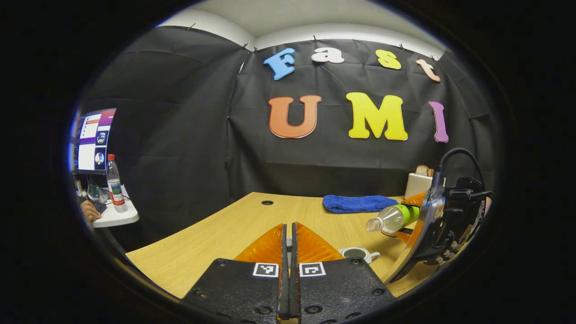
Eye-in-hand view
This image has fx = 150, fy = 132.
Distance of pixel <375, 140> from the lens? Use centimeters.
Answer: Somewhere near 59.7 centimeters.
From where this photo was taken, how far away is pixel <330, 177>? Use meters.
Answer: Roughly 0.666 meters from the viewpoint.
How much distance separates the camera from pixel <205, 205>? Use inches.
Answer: Its depth is about 26.9 inches.
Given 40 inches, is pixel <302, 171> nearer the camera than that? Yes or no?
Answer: Yes.
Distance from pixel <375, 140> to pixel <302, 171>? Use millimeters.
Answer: They're about 411 millimeters apart.
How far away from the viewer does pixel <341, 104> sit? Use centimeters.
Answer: It's 66.2 centimeters away.
